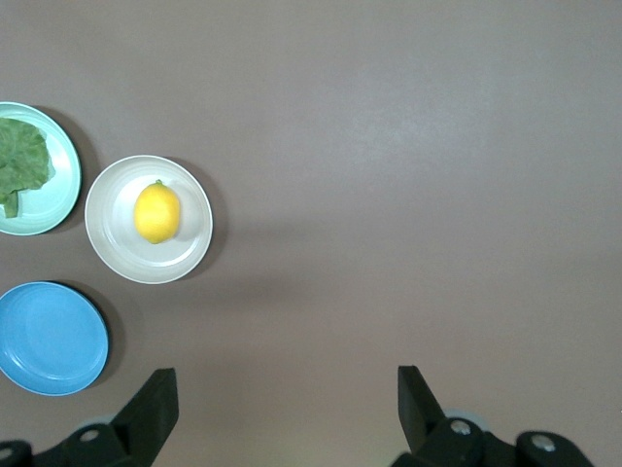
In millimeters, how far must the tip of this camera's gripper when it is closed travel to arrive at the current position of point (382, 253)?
446

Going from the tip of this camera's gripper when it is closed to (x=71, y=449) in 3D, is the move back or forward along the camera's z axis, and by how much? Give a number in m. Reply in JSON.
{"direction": "back", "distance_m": 0.066}

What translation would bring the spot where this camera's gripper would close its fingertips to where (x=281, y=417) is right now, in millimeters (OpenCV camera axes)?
(-44, 257, 484)

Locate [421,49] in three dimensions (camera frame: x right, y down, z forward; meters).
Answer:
(0.156, -0.269, 0.540)

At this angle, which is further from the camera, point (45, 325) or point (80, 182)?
point (45, 325)

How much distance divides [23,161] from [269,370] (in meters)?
0.505

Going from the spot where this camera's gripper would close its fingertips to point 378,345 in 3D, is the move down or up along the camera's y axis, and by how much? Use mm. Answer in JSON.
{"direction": "down", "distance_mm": 122}

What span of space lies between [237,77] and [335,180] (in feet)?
0.694

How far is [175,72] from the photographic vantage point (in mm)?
559

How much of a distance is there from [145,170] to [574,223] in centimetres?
66.5

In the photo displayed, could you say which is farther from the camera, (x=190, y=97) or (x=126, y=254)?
(x=126, y=254)

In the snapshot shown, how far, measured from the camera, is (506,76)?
541 mm

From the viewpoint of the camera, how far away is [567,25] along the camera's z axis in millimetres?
527

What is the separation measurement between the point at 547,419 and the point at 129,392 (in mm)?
718

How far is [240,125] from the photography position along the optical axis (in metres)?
0.569

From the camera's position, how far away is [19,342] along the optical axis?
632mm

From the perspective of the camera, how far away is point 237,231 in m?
0.596

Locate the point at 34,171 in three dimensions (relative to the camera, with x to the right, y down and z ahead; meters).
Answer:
(-0.430, -0.098, 0.575)

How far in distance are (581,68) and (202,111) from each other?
0.557m

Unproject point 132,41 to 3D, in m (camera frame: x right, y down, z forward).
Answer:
(-0.268, -0.288, 0.554)

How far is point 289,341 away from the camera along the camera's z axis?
623 mm

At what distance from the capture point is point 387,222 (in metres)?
0.583

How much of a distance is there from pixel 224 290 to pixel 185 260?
0.079 metres

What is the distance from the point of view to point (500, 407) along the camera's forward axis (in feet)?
2.060

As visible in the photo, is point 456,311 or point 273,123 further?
point 456,311
